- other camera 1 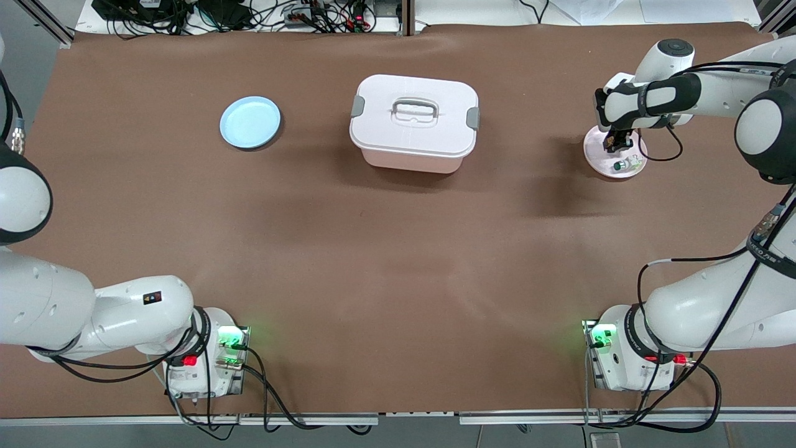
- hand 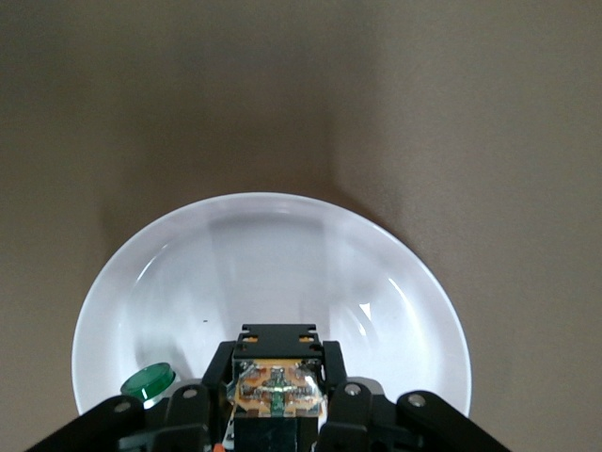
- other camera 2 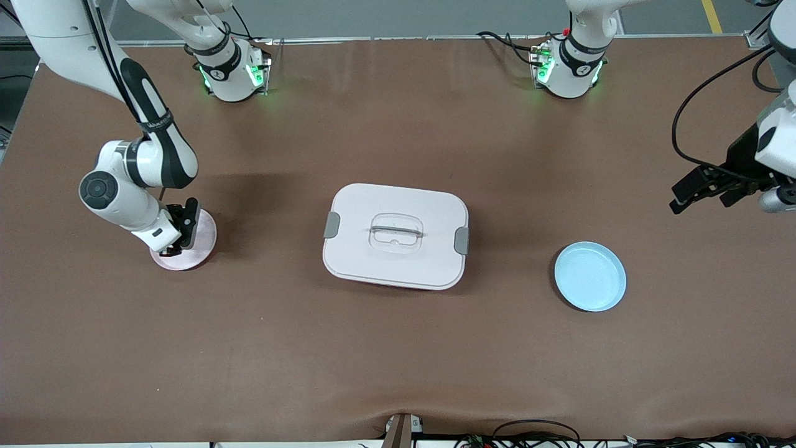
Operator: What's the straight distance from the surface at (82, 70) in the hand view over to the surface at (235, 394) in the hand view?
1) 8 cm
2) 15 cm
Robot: 2) 15 cm
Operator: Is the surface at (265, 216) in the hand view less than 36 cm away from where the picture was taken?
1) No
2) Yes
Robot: 2) Yes
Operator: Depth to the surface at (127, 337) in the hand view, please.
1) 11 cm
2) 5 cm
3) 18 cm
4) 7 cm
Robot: 3) 18 cm
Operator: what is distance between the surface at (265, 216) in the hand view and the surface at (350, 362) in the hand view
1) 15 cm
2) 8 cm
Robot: 2) 8 cm
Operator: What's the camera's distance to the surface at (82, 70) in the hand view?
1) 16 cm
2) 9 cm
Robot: 1) 16 cm
